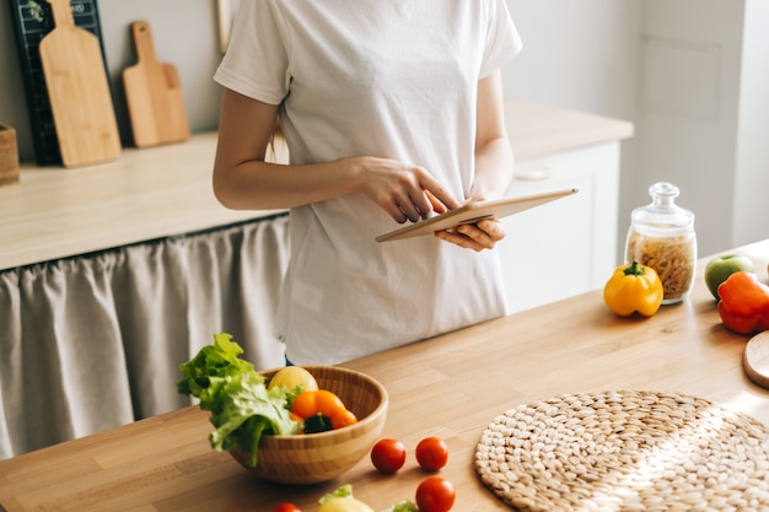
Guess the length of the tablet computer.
Somewhere around 25cm.
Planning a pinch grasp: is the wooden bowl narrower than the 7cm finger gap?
no
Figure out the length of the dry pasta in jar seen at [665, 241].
17cm end to end.
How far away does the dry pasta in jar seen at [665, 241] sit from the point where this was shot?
Looks like 221cm.
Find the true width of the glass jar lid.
Just about 8cm.
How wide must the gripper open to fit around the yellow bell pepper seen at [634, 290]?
Probably around 8cm.
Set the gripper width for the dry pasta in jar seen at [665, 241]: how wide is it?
Best guess: 10cm.
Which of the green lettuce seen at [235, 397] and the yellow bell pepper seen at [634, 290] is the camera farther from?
The yellow bell pepper is further away.
